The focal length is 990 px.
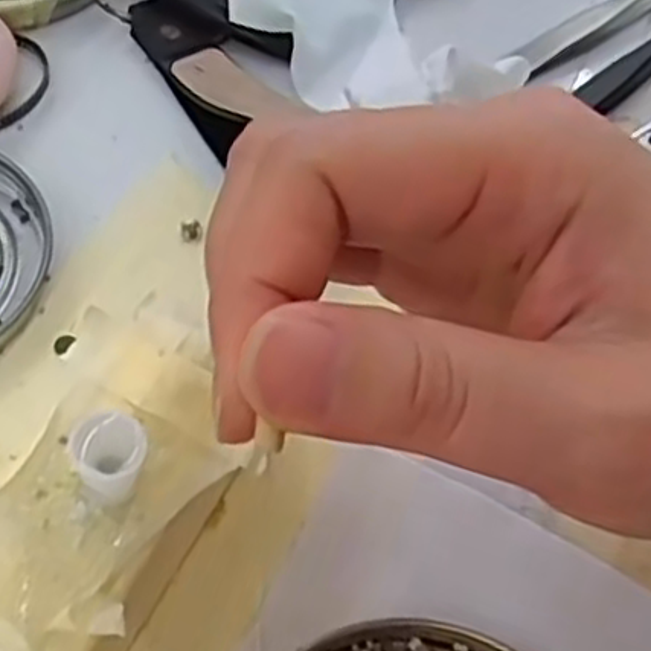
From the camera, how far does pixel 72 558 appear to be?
0.615 feet

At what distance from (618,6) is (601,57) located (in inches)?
0.68

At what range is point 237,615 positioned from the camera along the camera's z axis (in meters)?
0.214

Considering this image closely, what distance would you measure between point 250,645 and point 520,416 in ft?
0.321

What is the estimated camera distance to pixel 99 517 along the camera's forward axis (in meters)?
0.192

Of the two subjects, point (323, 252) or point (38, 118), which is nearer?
point (323, 252)

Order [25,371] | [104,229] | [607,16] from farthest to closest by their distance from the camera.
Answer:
[607,16] > [104,229] > [25,371]

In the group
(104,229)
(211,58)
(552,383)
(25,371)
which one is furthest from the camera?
(211,58)

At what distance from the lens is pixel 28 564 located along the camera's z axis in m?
0.186

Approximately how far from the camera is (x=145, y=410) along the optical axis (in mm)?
206

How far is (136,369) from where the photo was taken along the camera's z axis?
212 millimetres

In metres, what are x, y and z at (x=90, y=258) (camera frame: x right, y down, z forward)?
(-0.064, -0.018, 0.265)

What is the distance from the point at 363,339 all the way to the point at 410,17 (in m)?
0.223

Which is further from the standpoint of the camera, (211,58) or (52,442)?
(211,58)

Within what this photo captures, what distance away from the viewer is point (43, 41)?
0.307 m

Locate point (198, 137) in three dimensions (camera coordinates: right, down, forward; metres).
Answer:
(-0.038, -0.056, 0.291)

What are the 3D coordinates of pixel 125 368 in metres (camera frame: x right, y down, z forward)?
(-0.043, 0.009, 0.212)

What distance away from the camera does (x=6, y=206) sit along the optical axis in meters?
0.272

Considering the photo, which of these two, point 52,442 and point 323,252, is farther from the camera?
point 52,442

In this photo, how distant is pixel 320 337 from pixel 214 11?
0.657 feet

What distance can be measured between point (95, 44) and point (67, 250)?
3.20 inches

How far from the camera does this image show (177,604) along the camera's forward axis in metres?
0.216

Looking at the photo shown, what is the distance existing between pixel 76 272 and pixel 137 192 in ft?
0.108
